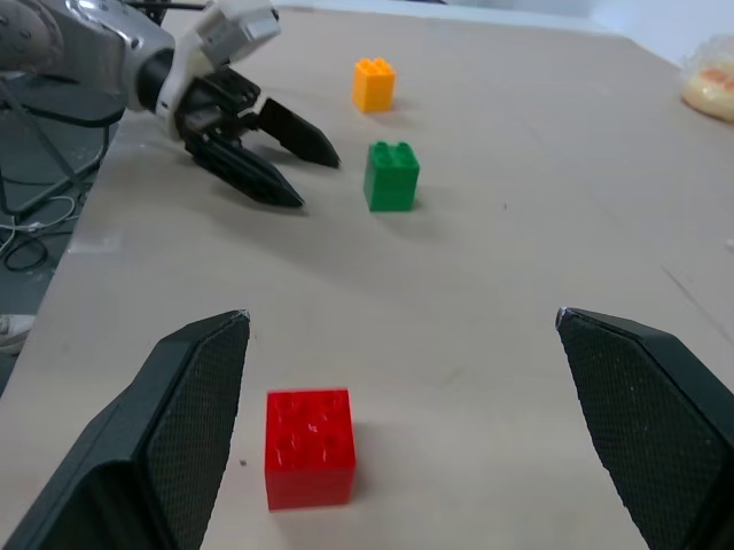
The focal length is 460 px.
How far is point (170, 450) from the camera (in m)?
0.06
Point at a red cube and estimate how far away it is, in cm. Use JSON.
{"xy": [310, 446], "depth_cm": 15.7}
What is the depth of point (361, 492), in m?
0.18
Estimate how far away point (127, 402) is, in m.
0.06
